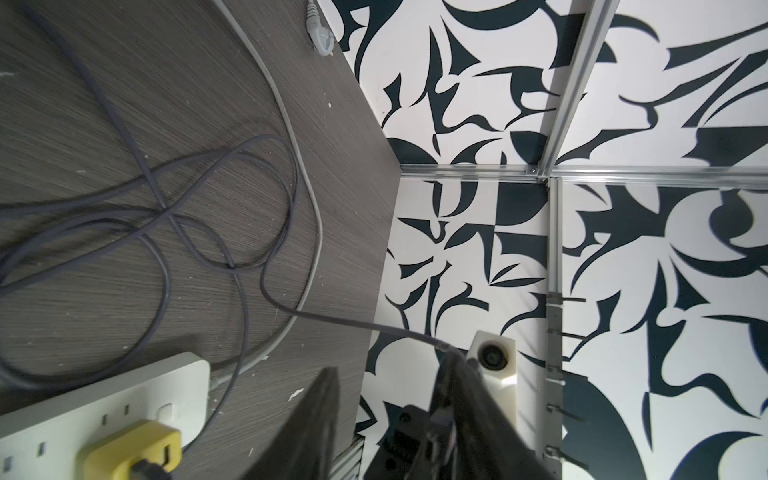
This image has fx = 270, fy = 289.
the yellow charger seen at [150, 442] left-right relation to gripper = left
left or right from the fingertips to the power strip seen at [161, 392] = left
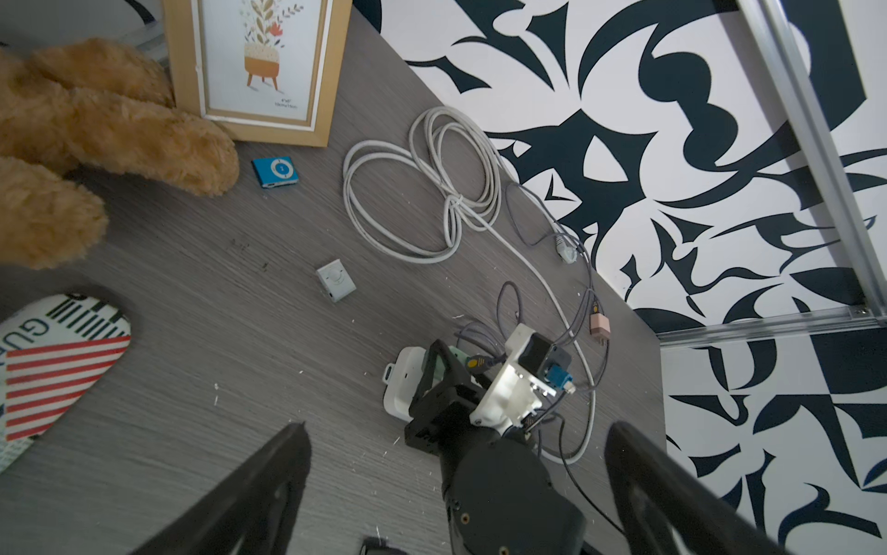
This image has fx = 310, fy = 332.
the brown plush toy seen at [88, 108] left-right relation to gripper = left
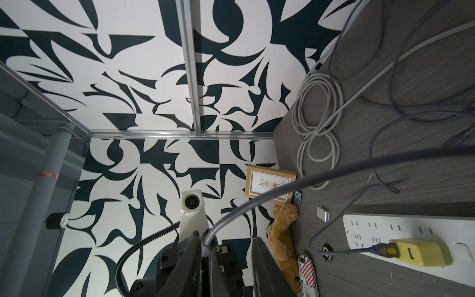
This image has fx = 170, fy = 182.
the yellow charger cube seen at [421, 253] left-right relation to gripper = right
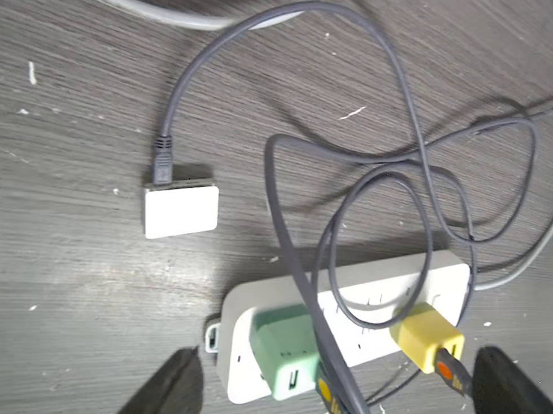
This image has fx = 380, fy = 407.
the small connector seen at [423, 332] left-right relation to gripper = right
